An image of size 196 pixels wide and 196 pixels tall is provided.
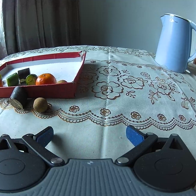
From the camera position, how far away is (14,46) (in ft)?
1.971

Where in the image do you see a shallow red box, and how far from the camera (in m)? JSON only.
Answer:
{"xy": [55, 92], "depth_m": 0.195}

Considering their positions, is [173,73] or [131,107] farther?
[173,73]

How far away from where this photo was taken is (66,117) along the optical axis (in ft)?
0.562

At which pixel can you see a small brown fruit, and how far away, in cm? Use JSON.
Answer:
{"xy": [61, 81], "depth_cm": 20.1}

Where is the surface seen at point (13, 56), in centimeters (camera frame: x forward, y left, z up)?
(49.3, 49.3, 24.9)

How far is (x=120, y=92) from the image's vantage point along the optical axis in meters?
0.228

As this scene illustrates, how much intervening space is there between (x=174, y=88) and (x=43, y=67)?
389 millimetres

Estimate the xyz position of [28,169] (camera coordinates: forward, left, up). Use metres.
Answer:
(0.041, 0.035, -0.037)

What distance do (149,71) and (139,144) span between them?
312 millimetres

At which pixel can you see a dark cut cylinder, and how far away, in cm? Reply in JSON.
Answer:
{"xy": [18, 97], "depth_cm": 16.6}

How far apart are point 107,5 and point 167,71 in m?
0.971

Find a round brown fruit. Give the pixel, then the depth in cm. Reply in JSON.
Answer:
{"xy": [40, 104], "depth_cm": 16.6}

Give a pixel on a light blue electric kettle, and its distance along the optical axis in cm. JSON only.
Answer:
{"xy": [175, 43], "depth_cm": 31.3}

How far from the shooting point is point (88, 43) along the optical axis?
117.8 centimetres

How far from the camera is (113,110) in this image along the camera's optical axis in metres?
0.188

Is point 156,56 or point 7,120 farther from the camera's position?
point 156,56

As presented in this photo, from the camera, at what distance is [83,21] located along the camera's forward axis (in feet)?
3.445

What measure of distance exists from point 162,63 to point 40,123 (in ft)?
1.484

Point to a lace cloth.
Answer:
(136, 90)

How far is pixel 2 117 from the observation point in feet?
0.518

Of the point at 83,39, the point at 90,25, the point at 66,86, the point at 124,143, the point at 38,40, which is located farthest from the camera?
the point at 83,39

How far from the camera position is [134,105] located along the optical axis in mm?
199
